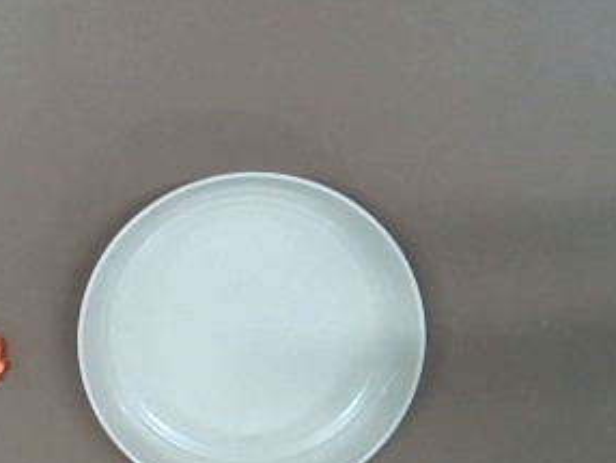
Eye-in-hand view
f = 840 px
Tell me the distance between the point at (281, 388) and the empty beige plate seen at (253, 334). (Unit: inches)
Around 1.5 inches
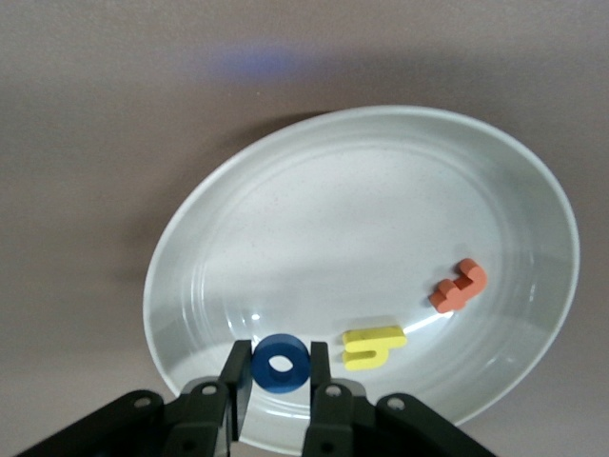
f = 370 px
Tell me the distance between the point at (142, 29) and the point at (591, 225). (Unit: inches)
Around 8.8 inches
